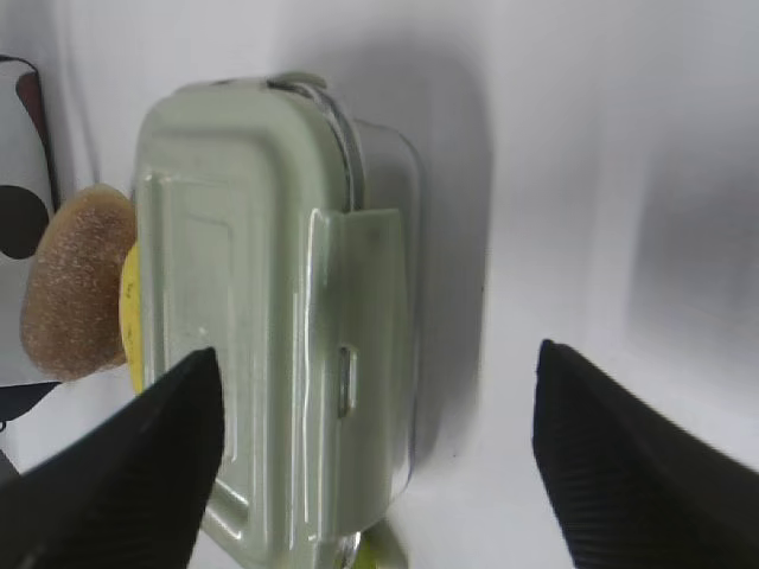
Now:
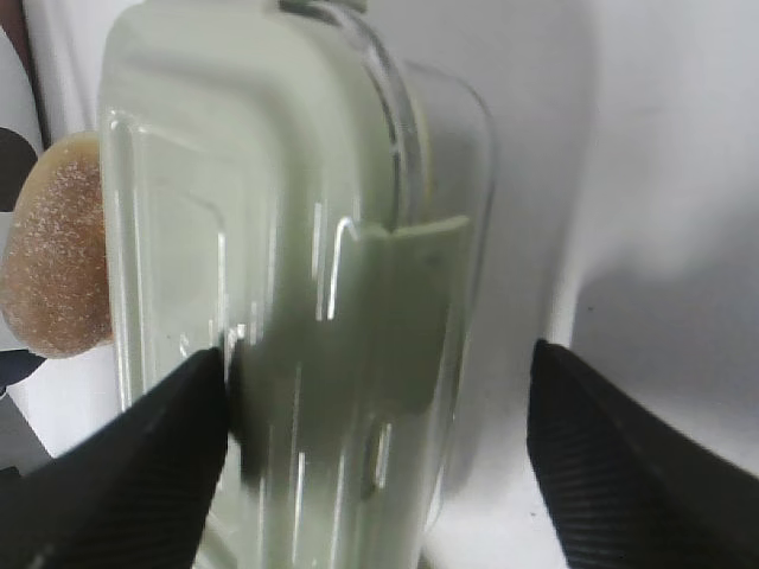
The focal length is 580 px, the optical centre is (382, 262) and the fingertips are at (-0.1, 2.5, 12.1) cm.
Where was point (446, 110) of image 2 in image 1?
[385, 151]
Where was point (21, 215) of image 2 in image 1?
[45, 253]
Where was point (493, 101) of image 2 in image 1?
[419, 140]
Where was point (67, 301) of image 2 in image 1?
[79, 325]
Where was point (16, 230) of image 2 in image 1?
[39, 265]
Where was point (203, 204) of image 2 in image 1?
[217, 222]
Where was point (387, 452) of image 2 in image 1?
[355, 379]
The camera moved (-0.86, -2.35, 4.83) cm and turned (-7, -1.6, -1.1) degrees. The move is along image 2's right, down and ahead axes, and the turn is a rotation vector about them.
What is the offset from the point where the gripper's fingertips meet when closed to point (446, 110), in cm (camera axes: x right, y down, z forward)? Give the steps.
Same point in image 1: (385, 151)
Lens distortion: small
Corrected for the turn = (385, 151) rotated by (7, 1.6, 1.1) degrees = (404, 76)
Parallax in x = 404 - 446 = -42 px
Pixels from centre = 404 - 382 = 22 px
Depth = (focal length * move right - pixels from centre * move ahead) / parallax = (580 * (-0.86) - 22 * 4.83) / (-42) = (-498.8 - 106.26) / (-42) = -605.06 / (-42) = 14.4 cm
Right of the camera = (x - centre x) * depth / focal length = (446 - 382) * 14.4 / 580 = 1.6 cm
Down from the camera = (y - centre y) * depth / focal length = (110 - 262) * 14.4 / 580 = -3.8 cm
Offset = (right, down, depth) - fingertips = (1.6, -3.8, 14.4) - (-0.1, 2.5, 12.1) = (1.7, -6.3, 2.3) cm
Between the fingers? no
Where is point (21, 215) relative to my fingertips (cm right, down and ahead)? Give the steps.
Same point in image 1: (45, 253)
Lens distortion: small
Corrected for the turn = (45, 253) rotated by (7, 1.6, 1.1) degrees = (64, 176)
Parallax in x = 64 - 21 = 43 px
Pixels from centre = 64 - 382 = -318 px
Depth = (focal length * move right - pixels from centre * move ahead) / parallax = (580 * (-0.86) - (-318) * 4.83) / 43 = (-498.8 - (-1535.94)) / 43 = 1037.14 / 43 = 24.1 cm
Right of the camera ~ -14.8 cm
Down from the camera ~ -2.0 cm
Offset = (right, down, depth) - fingertips = (-14.8, -2.0, 24.1) - (-0.1, 2.5, 12.1) = (-14.7, -4.5, 12.0) cm
Between the fingers? no
